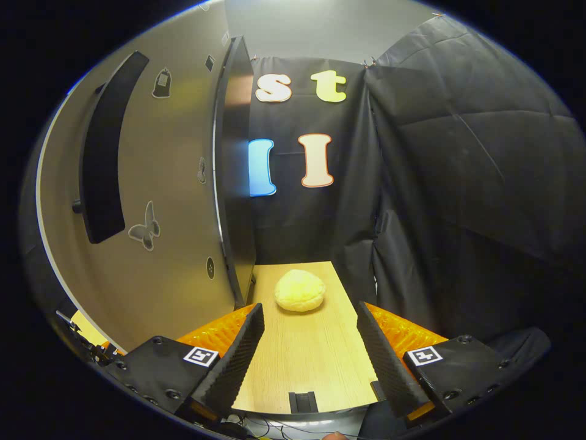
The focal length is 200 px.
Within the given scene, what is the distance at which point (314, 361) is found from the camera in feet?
1.150

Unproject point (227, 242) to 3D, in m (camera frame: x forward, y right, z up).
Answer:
(0.415, -0.146, -0.055)

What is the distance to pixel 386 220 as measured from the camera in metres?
0.875

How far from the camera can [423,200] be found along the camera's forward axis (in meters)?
0.594

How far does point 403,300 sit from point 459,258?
399mm

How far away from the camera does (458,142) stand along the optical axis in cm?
35.3

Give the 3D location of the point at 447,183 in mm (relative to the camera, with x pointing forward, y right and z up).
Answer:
(447, 467, 132)

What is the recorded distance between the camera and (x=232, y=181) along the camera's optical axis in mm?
470

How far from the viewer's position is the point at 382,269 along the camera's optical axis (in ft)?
2.896

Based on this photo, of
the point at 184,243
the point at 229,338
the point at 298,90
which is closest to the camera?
the point at 229,338

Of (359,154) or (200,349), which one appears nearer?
(200,349)

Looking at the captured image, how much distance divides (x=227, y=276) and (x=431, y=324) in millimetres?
795

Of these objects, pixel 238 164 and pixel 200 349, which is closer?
pixel 200 349

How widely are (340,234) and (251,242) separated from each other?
1.746ft

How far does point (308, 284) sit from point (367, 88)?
1.142m

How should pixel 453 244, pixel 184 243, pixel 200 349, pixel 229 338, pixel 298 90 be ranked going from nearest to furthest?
pixel 200 349, pixel 229 338, pixel 184 243, pixel 453 244, pixel 298 90

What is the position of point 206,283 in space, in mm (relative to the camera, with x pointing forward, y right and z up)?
(304, -157, -126)

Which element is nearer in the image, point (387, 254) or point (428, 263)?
point (428, 263)

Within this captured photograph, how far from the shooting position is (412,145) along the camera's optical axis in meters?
0.574

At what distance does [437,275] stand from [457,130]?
1.855 feet

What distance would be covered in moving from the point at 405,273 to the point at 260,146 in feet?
3.063

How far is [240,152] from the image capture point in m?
0.535

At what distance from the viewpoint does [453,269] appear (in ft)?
1.485
